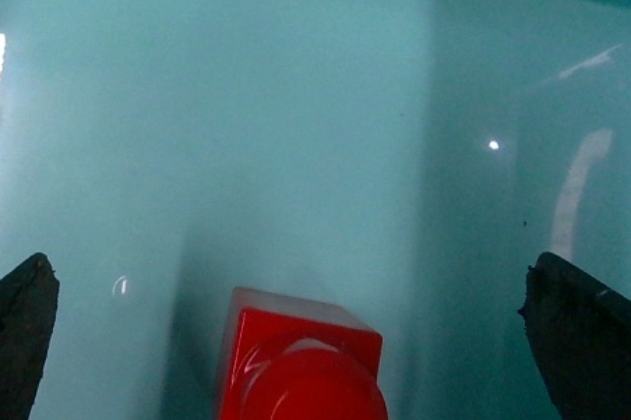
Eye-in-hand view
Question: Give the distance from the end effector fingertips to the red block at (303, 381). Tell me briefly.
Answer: From the fingertips, the distance to the red block at (303, 381) comes to 2.2 centimeters.

